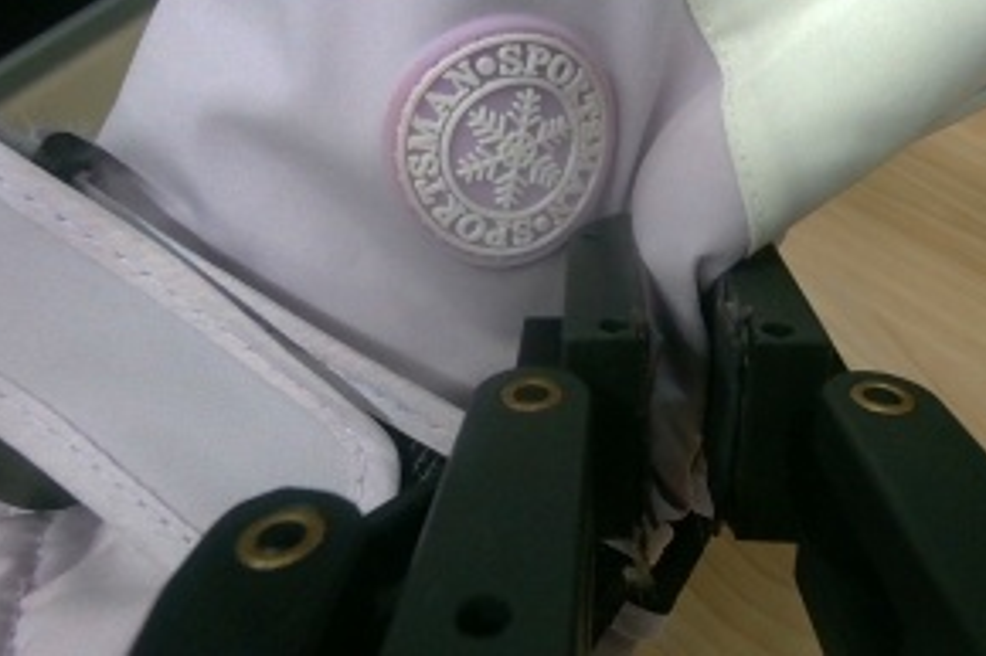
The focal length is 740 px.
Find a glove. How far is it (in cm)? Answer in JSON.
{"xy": [294, 59], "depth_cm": 8.7}
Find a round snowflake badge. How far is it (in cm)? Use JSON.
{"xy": [501, 147], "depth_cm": 9.0}
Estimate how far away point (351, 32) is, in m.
0.085
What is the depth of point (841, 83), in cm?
8.6
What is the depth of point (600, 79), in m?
0.090
